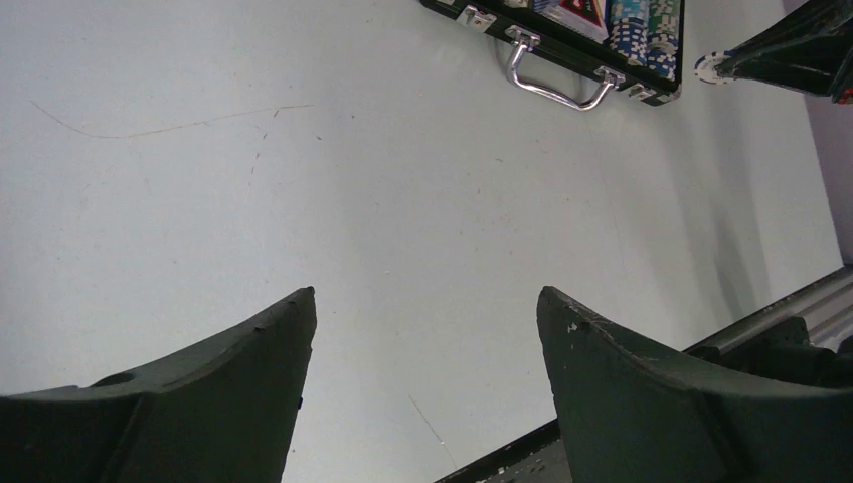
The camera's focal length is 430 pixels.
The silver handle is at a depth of 37.9 centimeters.
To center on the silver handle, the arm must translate right.
